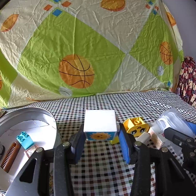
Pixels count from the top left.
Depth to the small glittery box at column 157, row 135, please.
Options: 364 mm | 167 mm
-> 167 mm
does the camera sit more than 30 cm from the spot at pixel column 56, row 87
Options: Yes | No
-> Yes
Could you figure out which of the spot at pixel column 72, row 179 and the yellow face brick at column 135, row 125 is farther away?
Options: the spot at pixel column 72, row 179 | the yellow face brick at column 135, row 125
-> the yellow face brick at column 135, row 125
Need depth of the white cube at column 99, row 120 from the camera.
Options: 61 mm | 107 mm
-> 107 mm
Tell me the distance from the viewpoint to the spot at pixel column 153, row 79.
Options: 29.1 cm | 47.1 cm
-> 47.1 cm
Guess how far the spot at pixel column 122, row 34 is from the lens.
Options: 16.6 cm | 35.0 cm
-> 35.0 cm
